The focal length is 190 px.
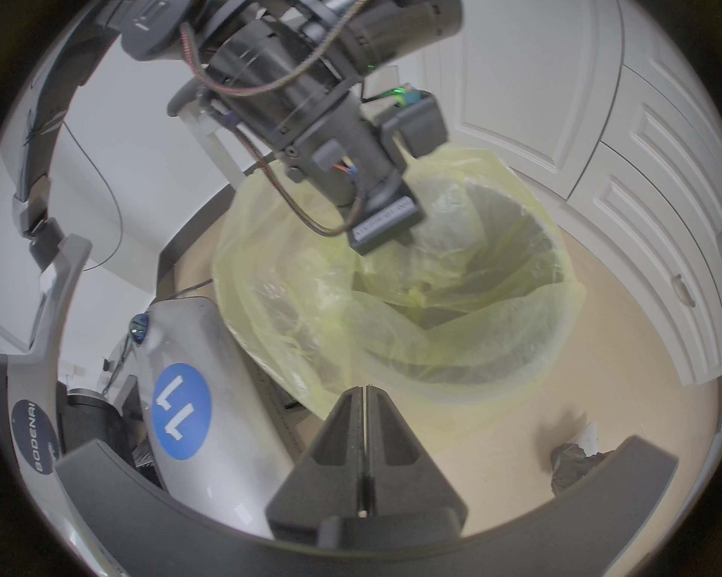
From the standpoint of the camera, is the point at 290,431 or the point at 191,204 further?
the point at 191,204

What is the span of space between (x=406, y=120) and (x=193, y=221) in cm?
96.5

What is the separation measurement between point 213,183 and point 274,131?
0.873 meters

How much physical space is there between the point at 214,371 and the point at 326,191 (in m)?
0.192

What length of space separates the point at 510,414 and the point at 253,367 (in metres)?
0.413

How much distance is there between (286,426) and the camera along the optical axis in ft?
0.537

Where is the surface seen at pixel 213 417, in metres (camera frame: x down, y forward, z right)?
(0.113, 0.124, -0.129)

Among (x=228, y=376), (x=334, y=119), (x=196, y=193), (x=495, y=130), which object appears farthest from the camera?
(x=196, y=193)

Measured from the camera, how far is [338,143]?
0.291 feet

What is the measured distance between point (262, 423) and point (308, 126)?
226 millimetres

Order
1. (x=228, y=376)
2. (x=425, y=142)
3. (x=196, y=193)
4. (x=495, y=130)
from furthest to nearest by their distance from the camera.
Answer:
1. (x=196, y=193)
2. (x=495, y=130)
3. (x=228, y=376)
4. (x=425, y=142)

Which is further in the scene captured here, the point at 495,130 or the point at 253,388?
the point at 495,130

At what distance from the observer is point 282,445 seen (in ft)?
0.464

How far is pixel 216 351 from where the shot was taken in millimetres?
171

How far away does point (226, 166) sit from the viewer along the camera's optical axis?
0.921ft

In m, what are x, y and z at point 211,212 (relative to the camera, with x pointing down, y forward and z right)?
(-0.334, 0.696, -0.659)

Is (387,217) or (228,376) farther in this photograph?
(228,376)

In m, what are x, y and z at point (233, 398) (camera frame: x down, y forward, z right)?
(0.101, 0.145, -0.117)

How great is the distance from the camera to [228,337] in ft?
0.639

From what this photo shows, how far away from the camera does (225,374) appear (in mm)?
158

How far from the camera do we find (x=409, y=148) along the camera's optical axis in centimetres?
10.5

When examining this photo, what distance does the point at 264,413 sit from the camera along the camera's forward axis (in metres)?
0.154

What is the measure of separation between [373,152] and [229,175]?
1.182 ft
